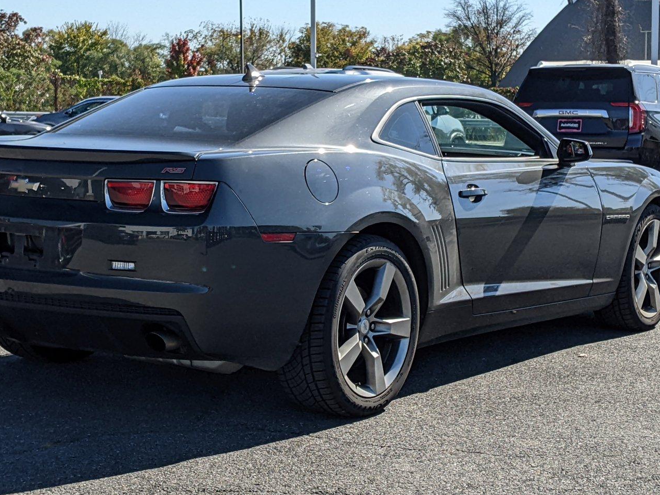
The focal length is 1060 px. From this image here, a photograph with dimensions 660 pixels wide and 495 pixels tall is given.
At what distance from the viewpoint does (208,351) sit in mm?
4074

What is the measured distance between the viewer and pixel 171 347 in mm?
4069

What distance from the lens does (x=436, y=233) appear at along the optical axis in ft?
15.9

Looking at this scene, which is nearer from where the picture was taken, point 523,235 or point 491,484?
point 491,484

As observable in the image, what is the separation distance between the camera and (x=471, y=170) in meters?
5.19

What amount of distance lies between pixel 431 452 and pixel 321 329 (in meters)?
0.65

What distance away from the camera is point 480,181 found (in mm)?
5192

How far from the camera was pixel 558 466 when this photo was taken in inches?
156

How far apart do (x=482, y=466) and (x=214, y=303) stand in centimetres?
115

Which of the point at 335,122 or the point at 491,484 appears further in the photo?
the point at 335,122

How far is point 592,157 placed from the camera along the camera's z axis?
6725 millimetres

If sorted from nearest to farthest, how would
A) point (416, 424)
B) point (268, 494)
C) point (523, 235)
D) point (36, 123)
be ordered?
point (268, 494) → point (416, 424) → point (523, 235) → point (36, 123)

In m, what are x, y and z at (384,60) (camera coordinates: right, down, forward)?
(3.30, -11.42, 65.00)

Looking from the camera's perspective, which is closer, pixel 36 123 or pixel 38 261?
pixel 38 261

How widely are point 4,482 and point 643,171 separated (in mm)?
4313

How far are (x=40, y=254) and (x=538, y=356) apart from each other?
283 centimetres

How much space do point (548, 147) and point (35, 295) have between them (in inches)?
117

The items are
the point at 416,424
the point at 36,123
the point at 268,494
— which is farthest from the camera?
the point at 36,123

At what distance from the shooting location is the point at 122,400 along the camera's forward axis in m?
4.73

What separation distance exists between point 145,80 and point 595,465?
190 feet

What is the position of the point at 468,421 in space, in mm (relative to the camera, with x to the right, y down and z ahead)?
(579, 731, 4499)

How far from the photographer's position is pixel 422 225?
4.77 metres

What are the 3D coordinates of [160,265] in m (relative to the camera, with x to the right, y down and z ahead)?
(-0.63, 0.07, 3.96)
